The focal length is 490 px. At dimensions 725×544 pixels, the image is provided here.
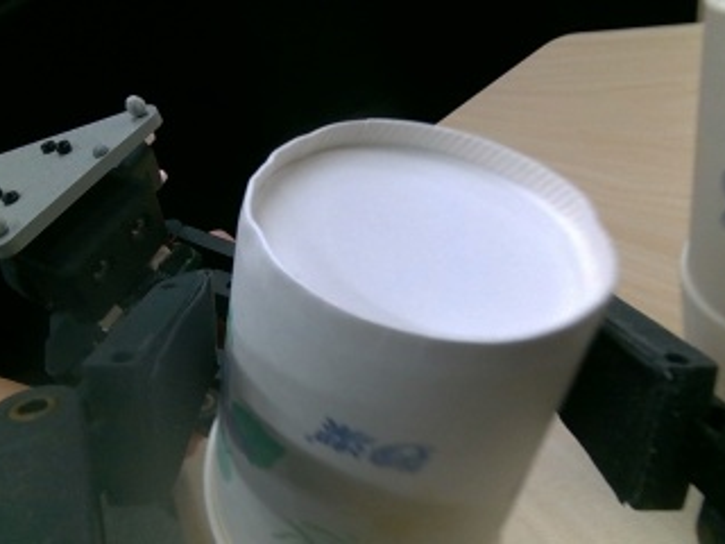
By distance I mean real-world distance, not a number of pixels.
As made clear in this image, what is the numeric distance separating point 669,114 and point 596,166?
0.073 metres

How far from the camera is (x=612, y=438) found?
0.076 metres

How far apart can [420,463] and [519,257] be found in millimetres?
30

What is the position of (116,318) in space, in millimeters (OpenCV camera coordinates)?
(-84, 16, 161)

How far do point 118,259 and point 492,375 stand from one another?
133 mm

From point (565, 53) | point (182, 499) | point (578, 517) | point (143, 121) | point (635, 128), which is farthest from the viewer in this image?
point (565, 53)

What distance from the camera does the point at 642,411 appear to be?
0.071 metres

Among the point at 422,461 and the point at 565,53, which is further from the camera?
the point at 565,53

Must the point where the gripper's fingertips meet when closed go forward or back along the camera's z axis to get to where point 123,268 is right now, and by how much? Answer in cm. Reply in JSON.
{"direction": "forward", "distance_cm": 4.3}

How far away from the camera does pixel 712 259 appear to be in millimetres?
133

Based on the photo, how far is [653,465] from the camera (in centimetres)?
7.1

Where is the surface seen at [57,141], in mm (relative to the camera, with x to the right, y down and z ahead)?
(-89, -38, 137)

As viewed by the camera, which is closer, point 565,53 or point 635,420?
point 635,420

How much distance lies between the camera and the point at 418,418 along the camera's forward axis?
58mm

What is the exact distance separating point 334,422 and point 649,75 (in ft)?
1.653

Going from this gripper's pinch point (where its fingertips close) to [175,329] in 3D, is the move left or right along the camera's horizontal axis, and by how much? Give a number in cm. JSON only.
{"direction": "left", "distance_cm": 2.8}

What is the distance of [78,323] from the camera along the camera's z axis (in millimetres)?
158

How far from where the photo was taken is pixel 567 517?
8.30 inches

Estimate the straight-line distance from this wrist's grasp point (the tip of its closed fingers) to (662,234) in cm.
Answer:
26.4

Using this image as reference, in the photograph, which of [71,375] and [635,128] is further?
[635,128]

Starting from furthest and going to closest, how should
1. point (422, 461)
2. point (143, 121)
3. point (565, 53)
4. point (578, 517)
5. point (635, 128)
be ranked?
point (565, 53)
point (635, 128)
point (578, 517)
point (143, 121)
point (422, 461)

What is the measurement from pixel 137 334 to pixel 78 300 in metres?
0.096

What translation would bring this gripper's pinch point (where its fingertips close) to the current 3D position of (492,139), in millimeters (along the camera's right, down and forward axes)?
(125, -135, 375)

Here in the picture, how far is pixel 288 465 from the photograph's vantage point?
2.60 inches

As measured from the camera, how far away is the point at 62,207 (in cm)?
12.8

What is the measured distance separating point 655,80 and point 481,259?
0.470m

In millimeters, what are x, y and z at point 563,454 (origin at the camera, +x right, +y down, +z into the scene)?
(91, 84, 232)
